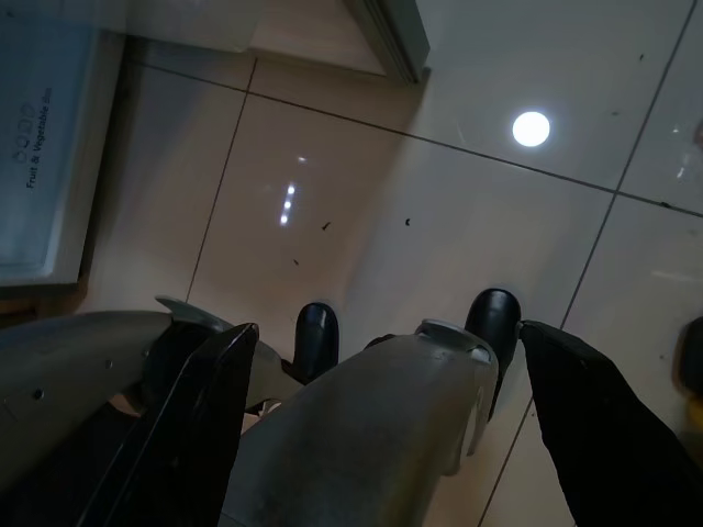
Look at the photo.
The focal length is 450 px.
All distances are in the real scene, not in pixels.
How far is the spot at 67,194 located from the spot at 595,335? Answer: About 89.5 cm.
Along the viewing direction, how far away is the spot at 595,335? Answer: About 58.2 cm.
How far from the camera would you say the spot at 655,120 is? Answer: About 56.0 cm.
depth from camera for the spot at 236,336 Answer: About 9.5 cm.
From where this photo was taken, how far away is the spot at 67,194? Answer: About 80.8 cm.
